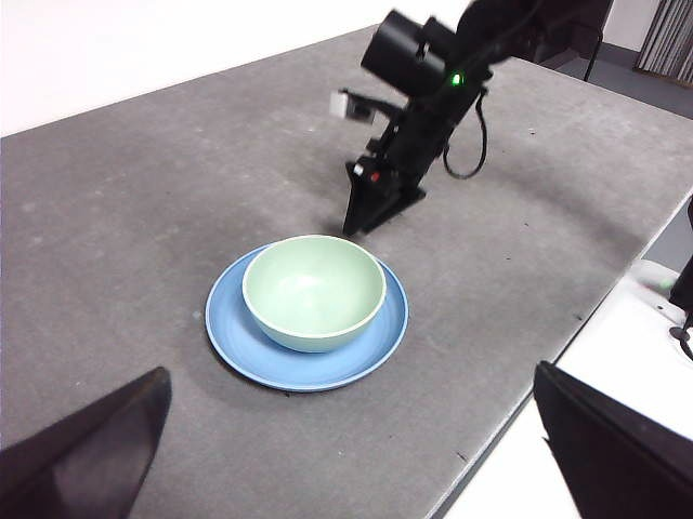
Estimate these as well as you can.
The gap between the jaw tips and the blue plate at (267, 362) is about 35.2 centimetres.
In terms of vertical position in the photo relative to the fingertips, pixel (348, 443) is further down.
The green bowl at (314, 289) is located 40.2 centimetres from the end effector's fingertips.
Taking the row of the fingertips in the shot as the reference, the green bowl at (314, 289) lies above it.
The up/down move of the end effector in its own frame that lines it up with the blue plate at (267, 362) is 18.0 centimetres down.
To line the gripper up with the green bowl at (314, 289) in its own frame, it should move 4.4 centimetres left and 14.1 centimetres down.
